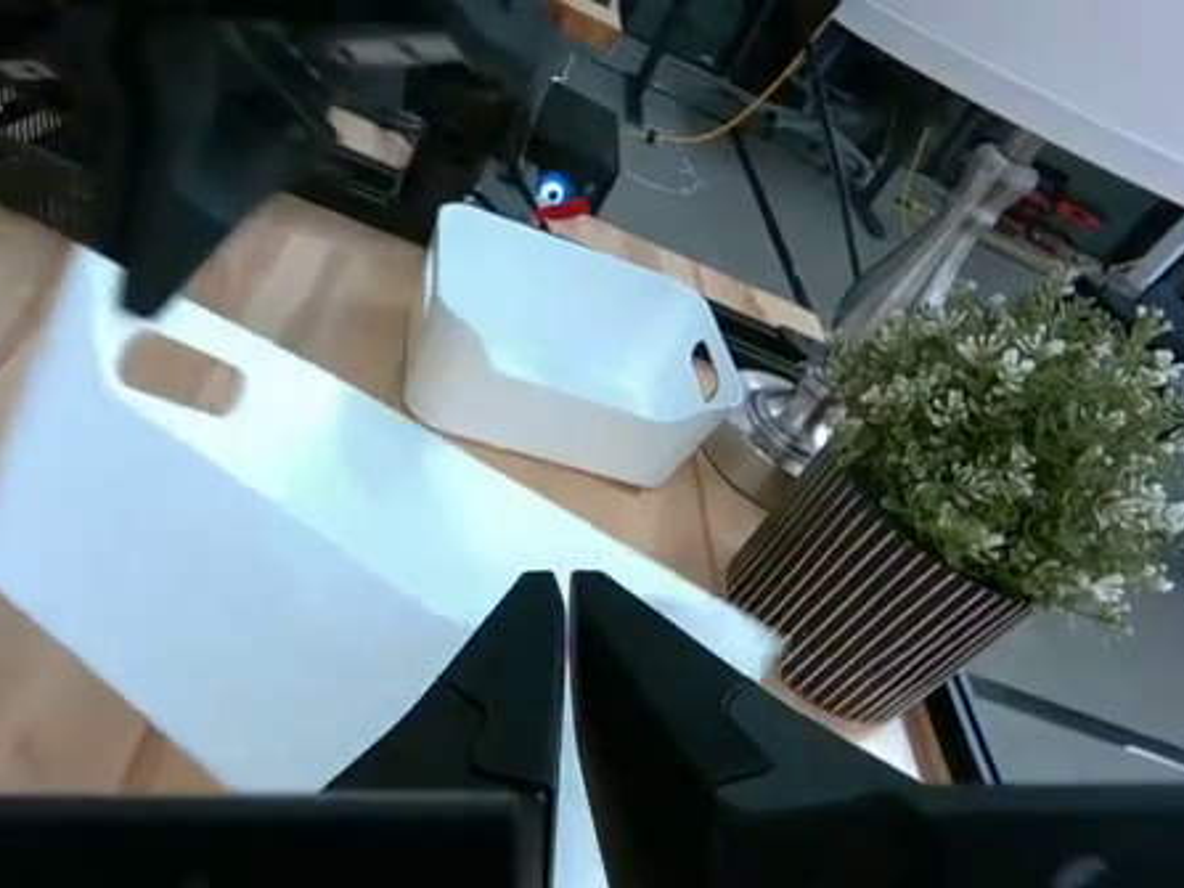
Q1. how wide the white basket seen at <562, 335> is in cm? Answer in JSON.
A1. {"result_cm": 19.7}

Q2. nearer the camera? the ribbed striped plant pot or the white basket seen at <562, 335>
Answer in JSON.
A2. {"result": "ribbed striped plant pot"}

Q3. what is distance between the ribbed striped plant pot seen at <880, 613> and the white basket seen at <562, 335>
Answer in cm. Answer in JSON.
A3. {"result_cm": 28.4}

